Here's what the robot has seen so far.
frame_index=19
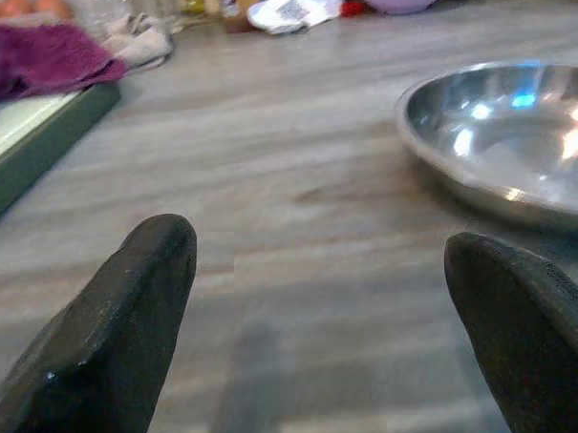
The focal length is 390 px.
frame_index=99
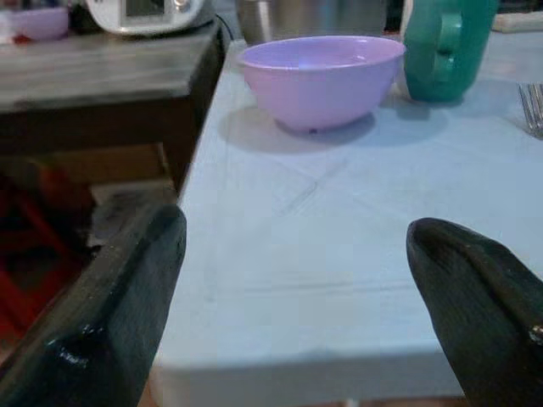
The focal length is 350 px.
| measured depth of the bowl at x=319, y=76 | 24.7cm |
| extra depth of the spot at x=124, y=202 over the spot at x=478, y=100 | 68.9cm |
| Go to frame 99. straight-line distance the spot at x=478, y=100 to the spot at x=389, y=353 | 30.9cm |
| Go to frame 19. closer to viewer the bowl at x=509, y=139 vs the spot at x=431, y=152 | The spot at x=431, y=152 |
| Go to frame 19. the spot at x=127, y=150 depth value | 25.0cm |
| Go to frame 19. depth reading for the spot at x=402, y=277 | 14.0cm |
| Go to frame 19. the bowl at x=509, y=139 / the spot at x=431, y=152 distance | 6.4cm |
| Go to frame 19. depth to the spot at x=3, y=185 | 21.2cm |
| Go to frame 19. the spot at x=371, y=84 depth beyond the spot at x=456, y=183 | 14.4cm |
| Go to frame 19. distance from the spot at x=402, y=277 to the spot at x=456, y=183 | 4.7cm |
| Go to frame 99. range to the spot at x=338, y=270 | 17.1cm |
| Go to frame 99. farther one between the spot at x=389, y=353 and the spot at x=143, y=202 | The spot at x=143, y=202 |
